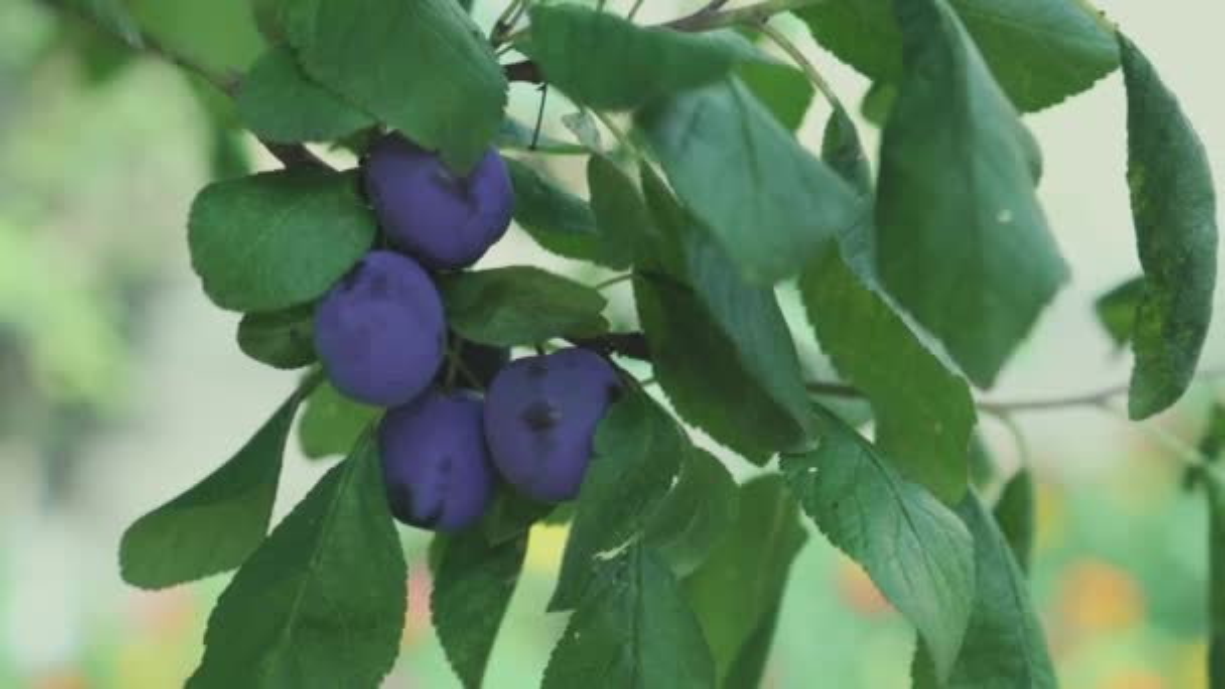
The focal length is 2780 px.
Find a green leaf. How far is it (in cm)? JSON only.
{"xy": [885, 343], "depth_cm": 69.0}
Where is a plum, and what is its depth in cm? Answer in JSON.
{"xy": [381, 331], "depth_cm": 62.2}
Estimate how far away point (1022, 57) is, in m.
0.682
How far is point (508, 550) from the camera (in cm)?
69.2
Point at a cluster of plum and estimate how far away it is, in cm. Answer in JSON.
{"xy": [416, 341], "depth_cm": 63.4}
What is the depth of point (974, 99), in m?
0.557
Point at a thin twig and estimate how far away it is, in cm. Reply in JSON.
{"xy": [800, 63], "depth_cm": 65.9}
